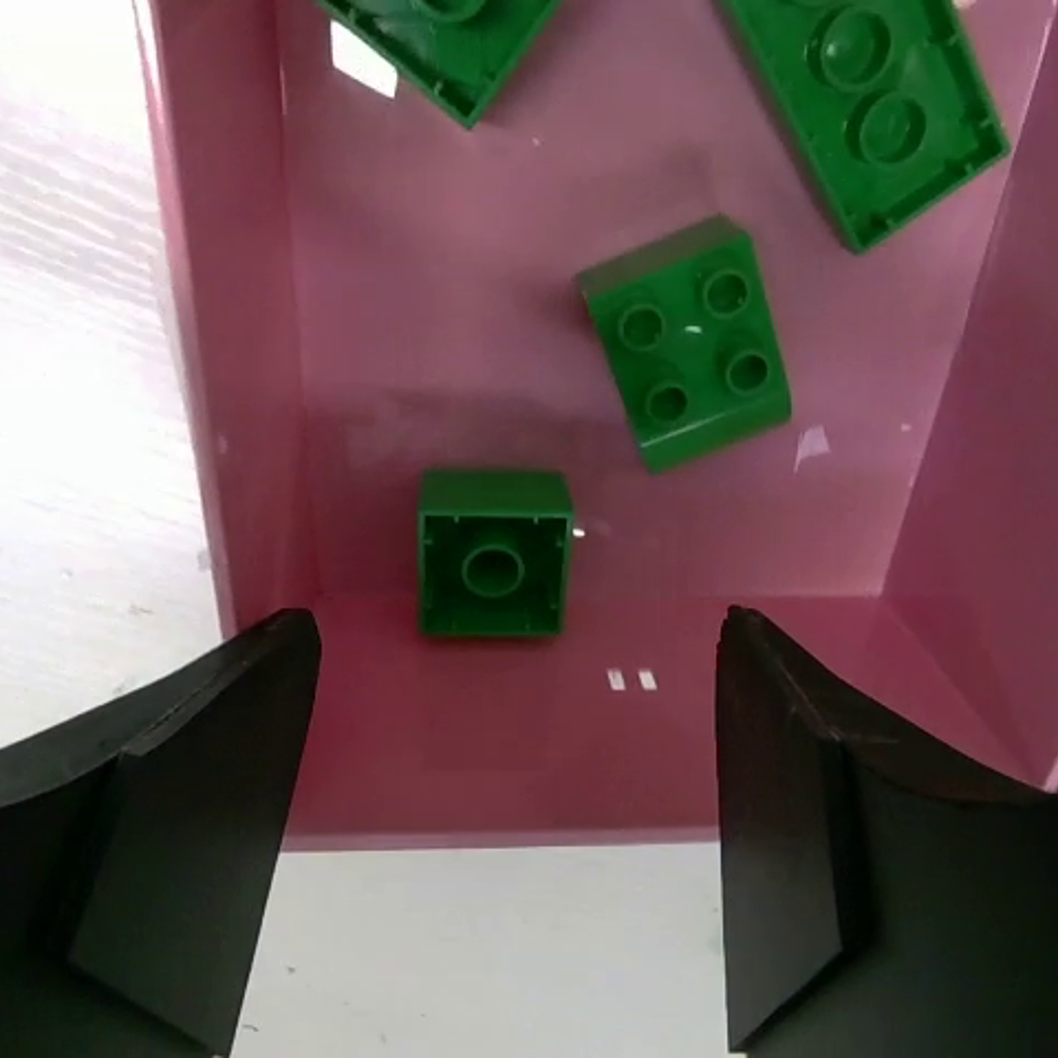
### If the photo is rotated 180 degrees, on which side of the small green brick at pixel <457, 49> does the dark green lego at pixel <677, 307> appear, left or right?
Left

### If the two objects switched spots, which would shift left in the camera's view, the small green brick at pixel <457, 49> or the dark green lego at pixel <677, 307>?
The dark green lego

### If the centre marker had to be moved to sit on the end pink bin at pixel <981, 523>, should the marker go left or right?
Right

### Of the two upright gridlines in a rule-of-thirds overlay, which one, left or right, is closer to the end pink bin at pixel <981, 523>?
Right

